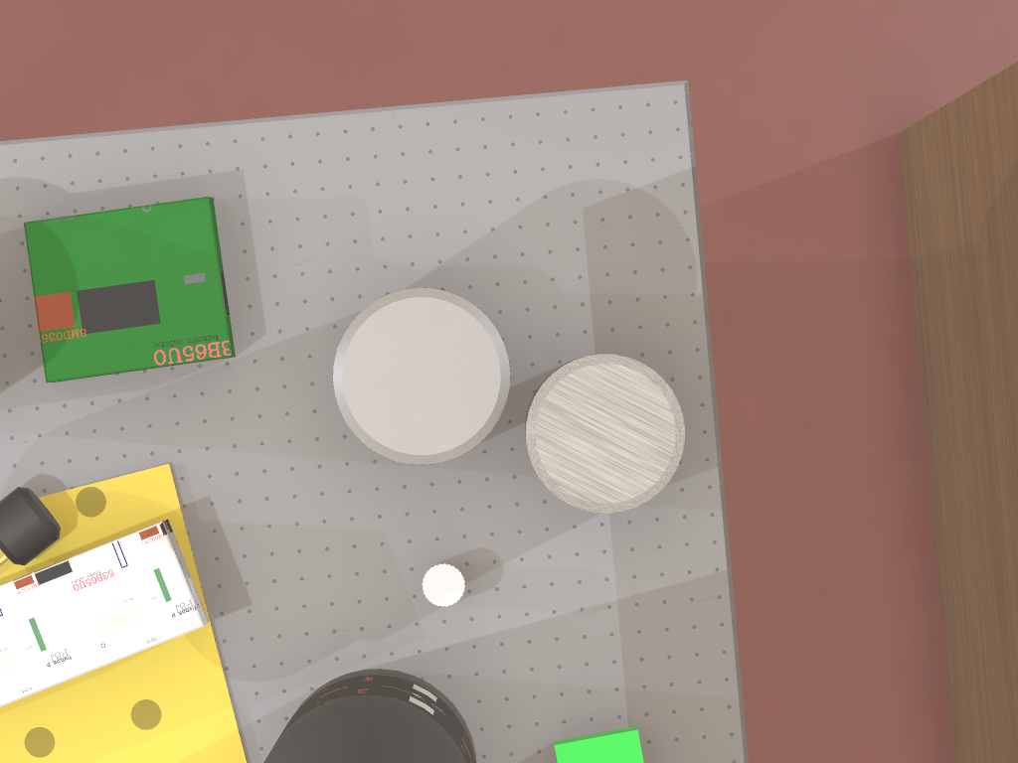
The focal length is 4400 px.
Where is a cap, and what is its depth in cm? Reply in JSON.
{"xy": [443, 583], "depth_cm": 191.5}
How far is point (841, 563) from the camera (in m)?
2.850
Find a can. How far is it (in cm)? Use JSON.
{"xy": [422, 376], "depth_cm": 183.1}
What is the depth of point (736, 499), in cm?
285.0
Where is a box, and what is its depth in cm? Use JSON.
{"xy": [129, 289], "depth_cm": 191.3}
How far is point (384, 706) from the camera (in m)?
1.734
